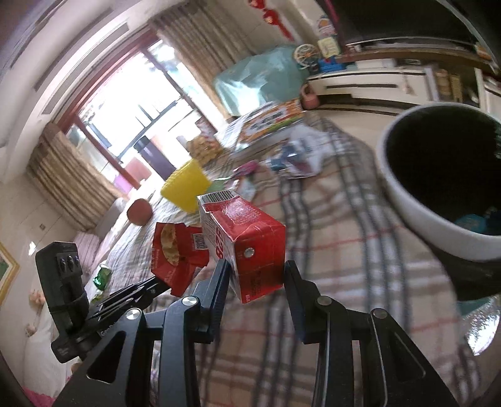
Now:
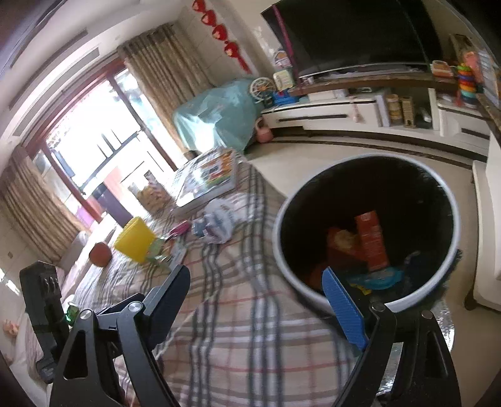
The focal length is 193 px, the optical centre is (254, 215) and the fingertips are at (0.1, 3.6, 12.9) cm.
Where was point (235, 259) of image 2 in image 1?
[333, 192]
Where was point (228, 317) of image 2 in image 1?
[326, 266]
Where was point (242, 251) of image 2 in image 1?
[344, 181]
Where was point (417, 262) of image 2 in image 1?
[497, 215]
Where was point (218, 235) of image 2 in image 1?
[308, 164]
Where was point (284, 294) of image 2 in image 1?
[403, 229]
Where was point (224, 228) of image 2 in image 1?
[314, 158]
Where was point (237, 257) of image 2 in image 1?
[336, 188]
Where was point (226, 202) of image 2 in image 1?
[313, 131]
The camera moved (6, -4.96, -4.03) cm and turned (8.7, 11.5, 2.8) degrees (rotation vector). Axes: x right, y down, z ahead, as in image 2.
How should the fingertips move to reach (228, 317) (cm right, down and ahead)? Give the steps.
In image 1: (326, 266)
Lens distortion: too large to triangulate
Estimated depth ~ 18.6 cm
Right of the camera ~ -2.9 cm
Down from the camera ~ 11.0 cm
From the fingertips = (right, down, depth) - fingertips = (-2.9, 11.0, 18.6) - (0.1, 3.6, 12.9) = (-3.0, 7.4, 5.7) cm
Is that point where the fingertips would close? no
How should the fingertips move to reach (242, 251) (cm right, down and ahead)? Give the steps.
In image 1: (344, 181)
Lens distortion: too large to triangulate
Estimated depth ~ 21.7 cm
Right of the camera ~ -1.4 cm
Down from the camera ~ 4.2 cm
From the fingertips = (right, down, depth) - fingertips = (-1.4, 4.2, 21.7) - (0.1, 3.6, 12.9) = (-1.5, 0.6, 8.8) cm
Is that point where the fingertips would close? no
